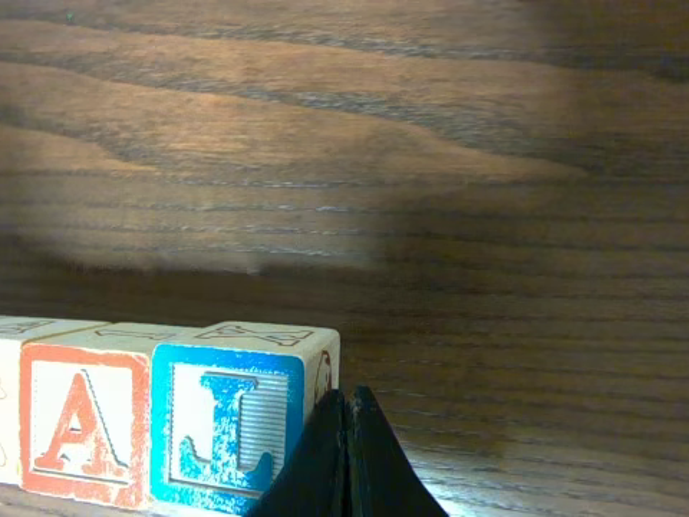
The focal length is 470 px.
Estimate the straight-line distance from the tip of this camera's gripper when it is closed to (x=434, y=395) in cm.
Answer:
2.5

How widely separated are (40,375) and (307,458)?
2.30 inches

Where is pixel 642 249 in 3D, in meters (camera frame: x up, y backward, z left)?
(0.002, -0.097, -0.062)

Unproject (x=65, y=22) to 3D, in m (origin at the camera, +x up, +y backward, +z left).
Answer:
(0.065, -0.124, 0.076)

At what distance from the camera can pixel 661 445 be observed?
0.096 meters

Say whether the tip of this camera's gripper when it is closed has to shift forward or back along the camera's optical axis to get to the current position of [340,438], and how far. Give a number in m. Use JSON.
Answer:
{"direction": "back", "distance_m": 0.020}

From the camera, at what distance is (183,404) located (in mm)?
83

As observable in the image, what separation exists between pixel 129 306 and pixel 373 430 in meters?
0.078

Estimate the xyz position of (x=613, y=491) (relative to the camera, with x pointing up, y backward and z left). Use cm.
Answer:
(-4.9, -9.8, -5.6)

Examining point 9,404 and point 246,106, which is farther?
point 246,106

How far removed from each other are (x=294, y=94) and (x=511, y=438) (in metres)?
0.093

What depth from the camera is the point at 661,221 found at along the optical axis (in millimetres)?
97

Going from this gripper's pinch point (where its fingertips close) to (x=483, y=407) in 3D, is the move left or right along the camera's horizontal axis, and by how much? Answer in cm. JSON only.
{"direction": "right", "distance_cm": 3.3}

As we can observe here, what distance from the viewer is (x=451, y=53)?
0.344ft

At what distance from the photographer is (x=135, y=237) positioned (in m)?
0.120

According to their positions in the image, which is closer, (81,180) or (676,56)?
(676,56)

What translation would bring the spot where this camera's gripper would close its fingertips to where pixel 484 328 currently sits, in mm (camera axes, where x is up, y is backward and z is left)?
(19, -8, -33)

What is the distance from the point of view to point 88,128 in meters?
0.122

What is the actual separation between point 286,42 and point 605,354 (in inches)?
3.97

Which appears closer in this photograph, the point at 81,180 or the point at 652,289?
the point at 652,289

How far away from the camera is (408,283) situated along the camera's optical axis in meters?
0.106

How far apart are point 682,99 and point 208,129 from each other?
105mm

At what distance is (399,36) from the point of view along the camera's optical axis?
107 mm

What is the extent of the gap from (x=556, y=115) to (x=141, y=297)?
0.108m

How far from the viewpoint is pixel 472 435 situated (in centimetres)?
10.3
